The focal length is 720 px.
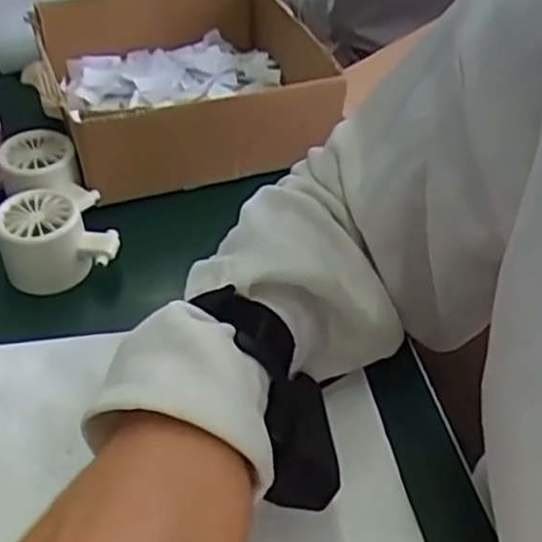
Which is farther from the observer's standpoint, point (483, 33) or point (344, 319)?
point (344, 319)

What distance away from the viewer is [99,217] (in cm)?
52.4

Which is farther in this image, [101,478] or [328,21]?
[328,21]

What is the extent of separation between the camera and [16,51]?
0.680m

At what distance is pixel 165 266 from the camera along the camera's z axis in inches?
22.69

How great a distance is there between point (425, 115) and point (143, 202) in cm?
27.0

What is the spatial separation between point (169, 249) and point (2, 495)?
26.2cm

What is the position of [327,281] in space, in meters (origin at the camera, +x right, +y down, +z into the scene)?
(0.026, 0.005, 0.339)

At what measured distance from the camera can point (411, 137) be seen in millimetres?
328

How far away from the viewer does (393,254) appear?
358 millimetres

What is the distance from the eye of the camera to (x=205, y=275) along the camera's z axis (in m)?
0.335

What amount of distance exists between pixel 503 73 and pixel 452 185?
51 millimetres

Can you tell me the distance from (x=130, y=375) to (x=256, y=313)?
6.6 cm

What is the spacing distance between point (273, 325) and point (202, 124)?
23.4cm

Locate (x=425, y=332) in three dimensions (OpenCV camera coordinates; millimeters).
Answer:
(85, 34, 401)

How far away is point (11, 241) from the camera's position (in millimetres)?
441

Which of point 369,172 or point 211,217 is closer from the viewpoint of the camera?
point 369,172

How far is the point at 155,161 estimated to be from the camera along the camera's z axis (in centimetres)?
51.1

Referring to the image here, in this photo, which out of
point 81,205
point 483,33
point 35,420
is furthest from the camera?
point 81,205

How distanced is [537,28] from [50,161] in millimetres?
346

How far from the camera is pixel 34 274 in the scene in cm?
45.7

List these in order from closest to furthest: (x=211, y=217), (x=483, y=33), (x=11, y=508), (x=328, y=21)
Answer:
(x=483, y=33), (x=11, y=508), (x=211, y=217), (x=328, y=21)

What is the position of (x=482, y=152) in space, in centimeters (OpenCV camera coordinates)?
(7.9, -4.4, 27.9)
